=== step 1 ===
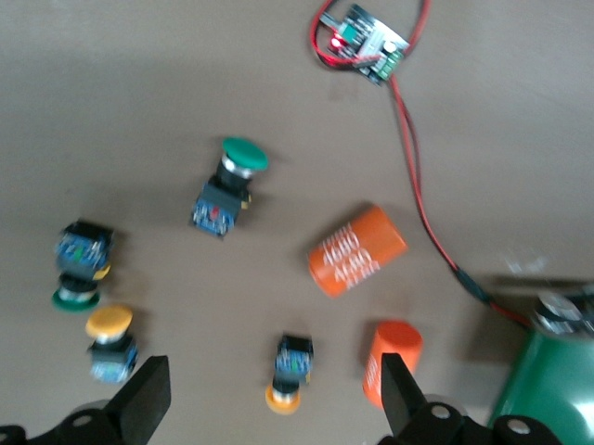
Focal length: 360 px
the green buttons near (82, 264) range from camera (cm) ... 31.2
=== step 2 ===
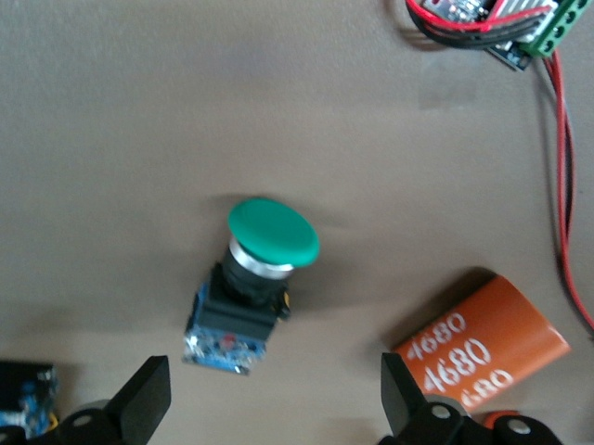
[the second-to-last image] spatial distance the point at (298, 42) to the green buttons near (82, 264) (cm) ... 25.9
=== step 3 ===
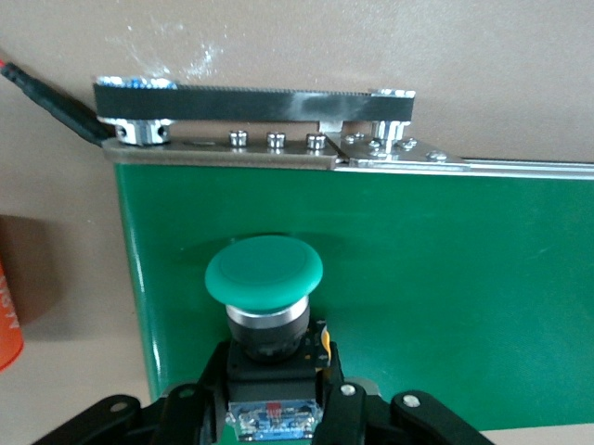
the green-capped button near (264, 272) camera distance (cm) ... 12.1
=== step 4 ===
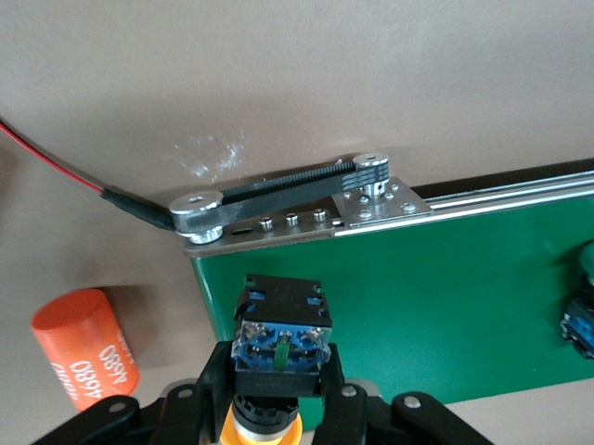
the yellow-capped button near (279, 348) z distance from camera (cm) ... 13.1
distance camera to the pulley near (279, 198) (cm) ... 19.2
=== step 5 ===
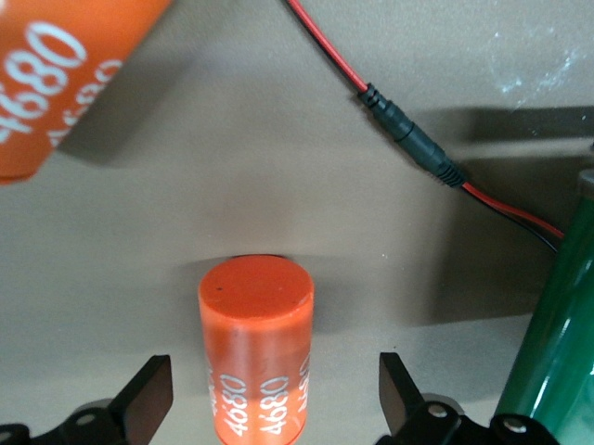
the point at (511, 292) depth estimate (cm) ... 19.3
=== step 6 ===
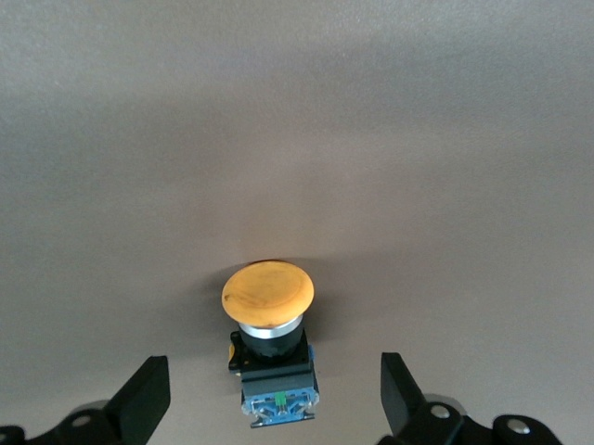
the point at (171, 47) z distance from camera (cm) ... 12.6
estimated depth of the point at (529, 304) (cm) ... 20.1
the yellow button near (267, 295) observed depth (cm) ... 14.8
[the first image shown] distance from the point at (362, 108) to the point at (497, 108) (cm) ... 11.0
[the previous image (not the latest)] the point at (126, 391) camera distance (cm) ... 12.0
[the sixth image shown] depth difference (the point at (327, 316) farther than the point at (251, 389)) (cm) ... 2.5
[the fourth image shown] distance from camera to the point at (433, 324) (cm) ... 22.2
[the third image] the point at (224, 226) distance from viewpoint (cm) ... 13.6
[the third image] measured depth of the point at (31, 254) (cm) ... 20.2
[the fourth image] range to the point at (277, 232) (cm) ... 19.1
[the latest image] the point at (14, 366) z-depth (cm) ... 17.5
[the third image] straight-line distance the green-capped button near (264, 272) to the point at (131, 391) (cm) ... 19.8
